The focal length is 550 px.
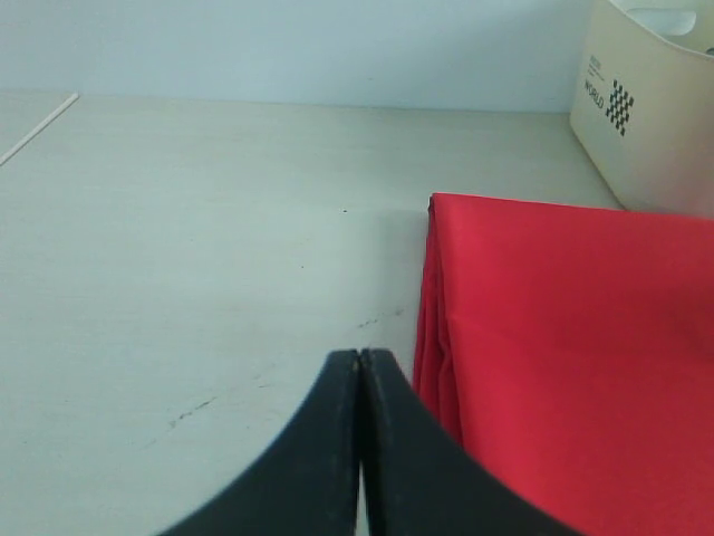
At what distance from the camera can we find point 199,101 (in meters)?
0.634

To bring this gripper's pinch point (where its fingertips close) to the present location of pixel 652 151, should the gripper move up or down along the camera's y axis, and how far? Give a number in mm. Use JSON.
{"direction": "up", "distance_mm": 102}

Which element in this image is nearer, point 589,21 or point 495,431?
point 495,431

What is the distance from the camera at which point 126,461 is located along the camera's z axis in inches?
11.46

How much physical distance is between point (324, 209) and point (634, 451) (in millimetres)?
289

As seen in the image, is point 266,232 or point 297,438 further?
point 266,232

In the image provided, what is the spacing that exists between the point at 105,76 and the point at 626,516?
0.634 meters

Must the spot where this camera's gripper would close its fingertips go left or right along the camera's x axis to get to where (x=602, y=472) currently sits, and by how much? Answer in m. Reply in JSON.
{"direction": "right", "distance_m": 0.120}

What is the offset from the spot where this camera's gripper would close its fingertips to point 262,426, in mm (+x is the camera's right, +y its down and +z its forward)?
(-53, 70, 189)

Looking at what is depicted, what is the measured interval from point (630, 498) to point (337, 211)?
0.294m

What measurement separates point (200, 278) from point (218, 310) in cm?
3.8

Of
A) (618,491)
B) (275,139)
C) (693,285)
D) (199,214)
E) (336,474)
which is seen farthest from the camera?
(275,139)

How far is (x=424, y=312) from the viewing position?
37.4 centimetres

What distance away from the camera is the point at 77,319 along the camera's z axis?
369 millimetres

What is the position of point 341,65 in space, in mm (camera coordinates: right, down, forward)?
(-14, -193, 597)

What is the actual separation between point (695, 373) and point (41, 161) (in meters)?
0.555

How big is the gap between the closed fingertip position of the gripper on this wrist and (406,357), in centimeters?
23.3

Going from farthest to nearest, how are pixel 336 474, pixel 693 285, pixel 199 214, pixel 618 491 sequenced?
1. pixel 199 214
2. pixel 693 285
3. pixel 618 491
4. pixel 336 474

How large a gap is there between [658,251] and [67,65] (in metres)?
0.617

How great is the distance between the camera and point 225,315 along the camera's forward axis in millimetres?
374

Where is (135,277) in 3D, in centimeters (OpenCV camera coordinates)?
(-16.0, 2.5, 40.2)

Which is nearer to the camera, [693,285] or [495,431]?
[495,431]

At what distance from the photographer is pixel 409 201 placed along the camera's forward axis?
48.5 cm

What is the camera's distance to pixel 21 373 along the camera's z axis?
0.334 meters

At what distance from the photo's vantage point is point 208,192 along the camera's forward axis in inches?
19.31

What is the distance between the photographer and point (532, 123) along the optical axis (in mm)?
605

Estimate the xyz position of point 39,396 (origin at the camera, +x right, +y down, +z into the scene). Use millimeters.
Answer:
(-183, 89, 321)
